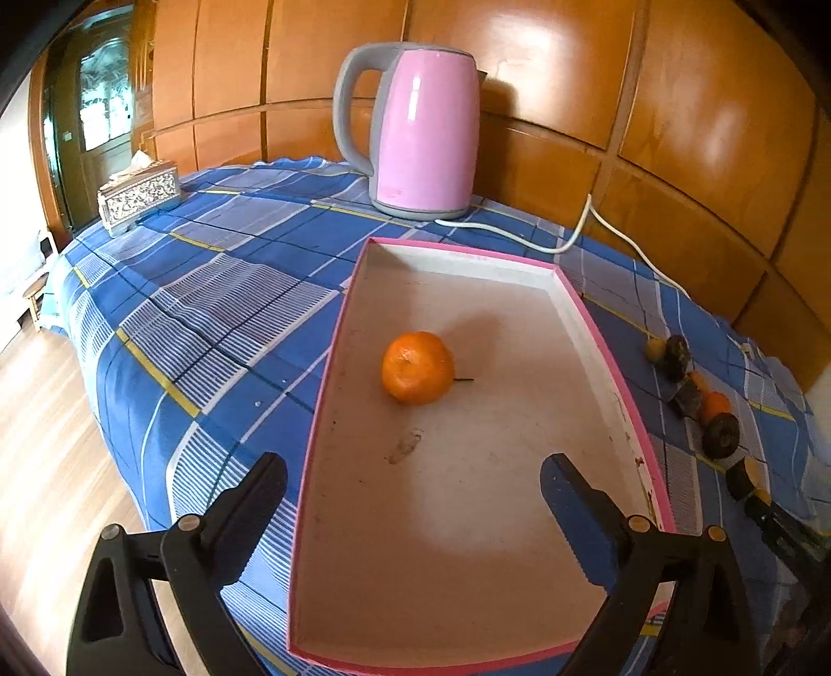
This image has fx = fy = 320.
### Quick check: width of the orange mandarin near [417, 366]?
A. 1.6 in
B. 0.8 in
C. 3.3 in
A.

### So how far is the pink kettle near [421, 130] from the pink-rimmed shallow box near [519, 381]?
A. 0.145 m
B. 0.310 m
B.

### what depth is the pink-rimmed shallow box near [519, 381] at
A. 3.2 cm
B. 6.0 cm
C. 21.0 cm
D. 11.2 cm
C.

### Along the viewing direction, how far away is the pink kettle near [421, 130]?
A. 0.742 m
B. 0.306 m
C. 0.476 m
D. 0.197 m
B.

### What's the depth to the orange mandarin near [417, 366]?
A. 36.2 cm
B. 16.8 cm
B.

